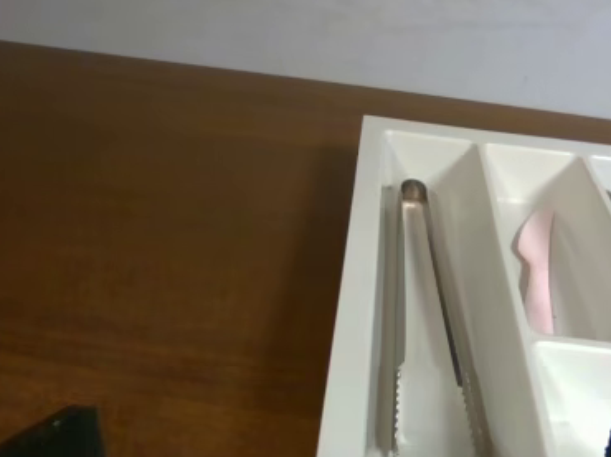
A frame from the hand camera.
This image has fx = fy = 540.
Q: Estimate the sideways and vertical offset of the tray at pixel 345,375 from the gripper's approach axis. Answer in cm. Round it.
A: Move 1 cm to the left and 8 cm down.
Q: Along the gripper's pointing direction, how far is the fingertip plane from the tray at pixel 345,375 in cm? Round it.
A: 11 cm along the approach axis.
